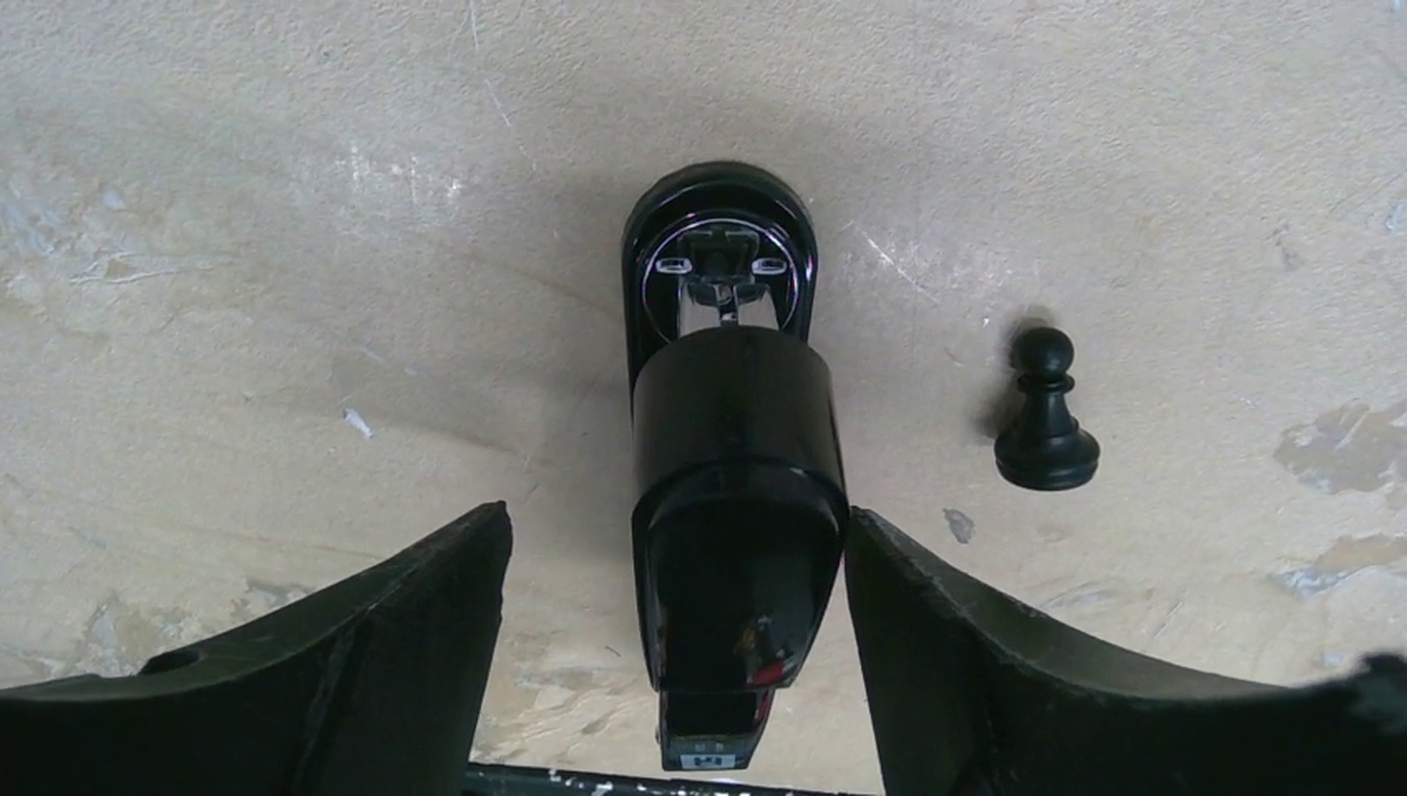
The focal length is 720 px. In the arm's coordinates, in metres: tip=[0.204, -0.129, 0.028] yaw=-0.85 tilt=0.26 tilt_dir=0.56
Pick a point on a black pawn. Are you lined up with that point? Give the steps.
Black pawn: pixel (1047, 451)
Where the gripper would land: (676, 521)
Error right in the picture ≈ 0.078 m
Error up in the picture ≈ 0.013 m
Picture right, in the arm's axes = (cos(yaw), sin(yaw)) = (cos(-0.85), sin(-0.85)) = (0.660, -0.751)
Picture up, in the arm's axes = (-sin(yaw), cos(yaw)) = (0.751, 0.660)
Move = error right · picture right + error up · picture up = 0.078 · (0.660, -0.751) + 0.013 · (0.751, 0.660) = (0.061, -0.050) m
Target = tip + move = (0.204, -0.129) + (0.061, -0.050) = (0.265, -0.179) m
Length of the move = √(0.061² + (-0.050)²) = 0.079 m
Lined up (within 0.02 m)? 0.079 ≥ 0.02, so no
